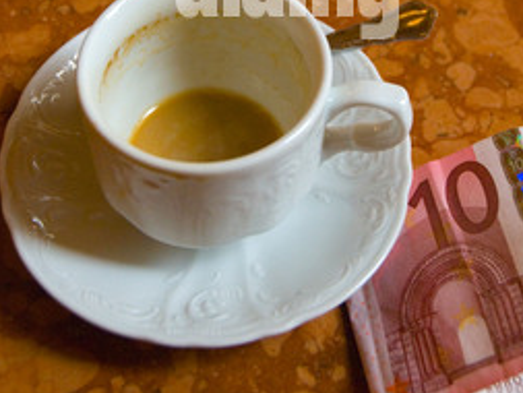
1. Distance of pixel (402, 284) from the lens?
It's roughly 0.386 m from the lens.
2. Distance from camera to the white coffee cup at (220, 58): does it exceed 0.17 m?
yes
3. How far back from the lens is the white saucer at (189, 276)?
The camera is 0.365 m from the white saucer at (189, 276).
4. Let me know the depth of pixel (462, 238).
The camera is 0.397 m from pixel (462, 238).
5. Pixel (385, 286) is how far from the camera?
Approximately 0.386 m.
6. Give the depth of pixel (213, 321) relative to the camera.
Maybe 0.353 m.
